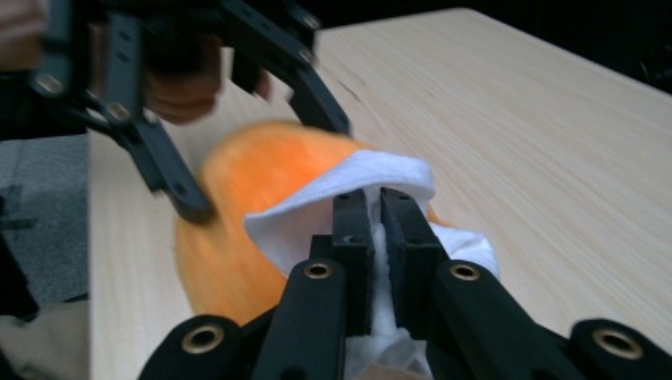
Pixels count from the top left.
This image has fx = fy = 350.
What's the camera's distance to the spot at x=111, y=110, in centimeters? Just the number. 11.9
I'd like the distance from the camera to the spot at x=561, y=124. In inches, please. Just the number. 13.8
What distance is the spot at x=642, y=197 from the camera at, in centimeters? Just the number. 27.6
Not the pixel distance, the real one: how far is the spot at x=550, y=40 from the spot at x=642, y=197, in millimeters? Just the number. 1391
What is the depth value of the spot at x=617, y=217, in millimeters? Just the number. 260
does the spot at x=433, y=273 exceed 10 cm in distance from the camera no
